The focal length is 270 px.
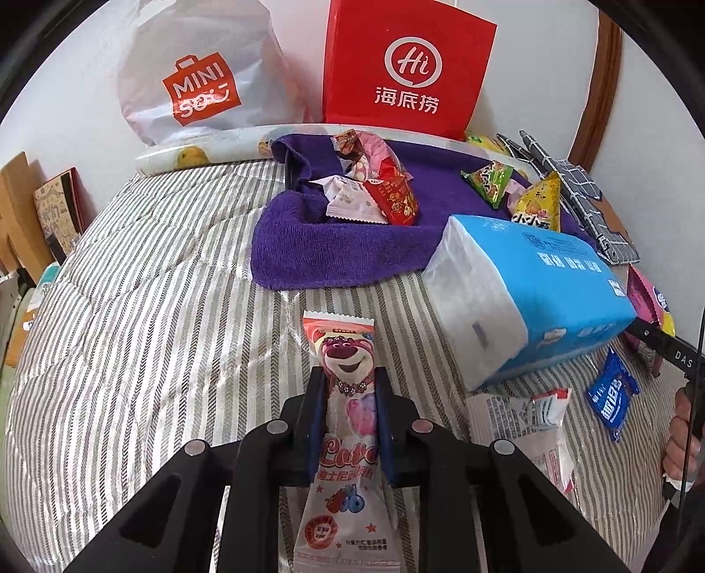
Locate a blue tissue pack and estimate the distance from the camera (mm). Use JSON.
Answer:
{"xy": [529, 291], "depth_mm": 101}

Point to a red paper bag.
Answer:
(404,66)

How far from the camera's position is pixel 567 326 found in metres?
0.093

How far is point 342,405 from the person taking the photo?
101mm

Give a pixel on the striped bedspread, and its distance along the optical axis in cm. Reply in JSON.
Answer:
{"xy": [132, 309], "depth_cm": 13.7}

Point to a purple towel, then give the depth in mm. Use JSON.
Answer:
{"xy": [335, 247], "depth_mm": 148}

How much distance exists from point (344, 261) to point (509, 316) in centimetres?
9.3

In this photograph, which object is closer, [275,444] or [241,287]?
[275,444]

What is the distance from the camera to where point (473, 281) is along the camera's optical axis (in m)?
0.125

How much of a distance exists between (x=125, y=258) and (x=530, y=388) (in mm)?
310

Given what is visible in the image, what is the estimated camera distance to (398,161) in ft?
0.817

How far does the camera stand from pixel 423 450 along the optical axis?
67 millimetres

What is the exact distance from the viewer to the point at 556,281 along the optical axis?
107 mm

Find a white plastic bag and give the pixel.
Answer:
[198,74]

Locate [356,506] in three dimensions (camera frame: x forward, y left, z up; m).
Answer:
(0.073, -0.003, -0.067)

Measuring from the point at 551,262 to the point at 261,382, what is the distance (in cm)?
16.4

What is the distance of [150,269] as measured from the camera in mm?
161

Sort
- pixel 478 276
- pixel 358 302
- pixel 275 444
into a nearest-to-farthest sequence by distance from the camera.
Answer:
1. pixel 275 444
2. pixel 478 276
3. pixel 358 302

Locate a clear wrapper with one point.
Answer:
(529,418)

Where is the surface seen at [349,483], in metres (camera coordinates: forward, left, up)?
(0.079, 0.000, -0.061)

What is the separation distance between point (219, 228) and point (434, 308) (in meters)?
0.176

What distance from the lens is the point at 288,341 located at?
5.49 inches

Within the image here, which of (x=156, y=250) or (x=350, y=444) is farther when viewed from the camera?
(x=156, y=250)
